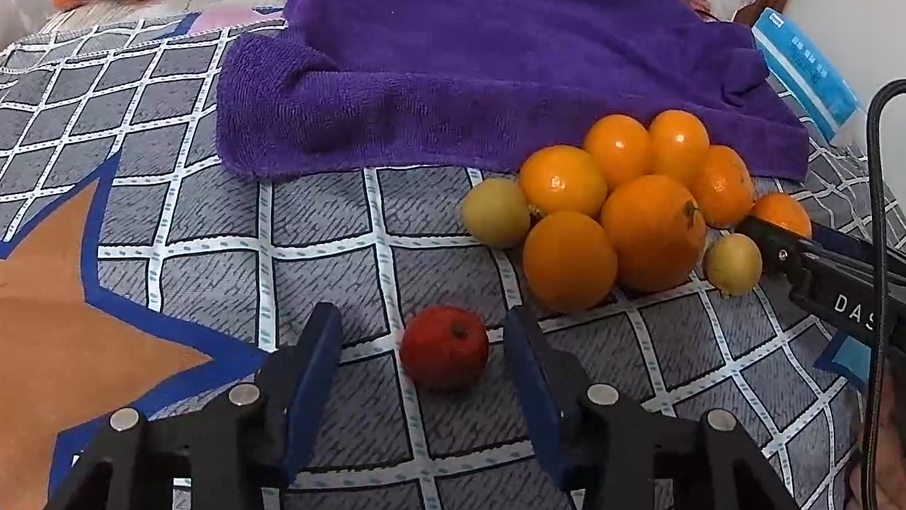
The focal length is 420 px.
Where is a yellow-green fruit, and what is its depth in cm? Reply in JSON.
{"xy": [495, 213], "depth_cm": 14.1}
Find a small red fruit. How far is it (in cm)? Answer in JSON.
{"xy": [446, 342], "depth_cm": 10.5}
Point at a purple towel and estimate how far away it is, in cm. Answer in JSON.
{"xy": [412, 54], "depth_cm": 22.1}
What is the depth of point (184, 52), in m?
0.213
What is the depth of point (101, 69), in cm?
20.0
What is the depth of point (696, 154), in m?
0.154
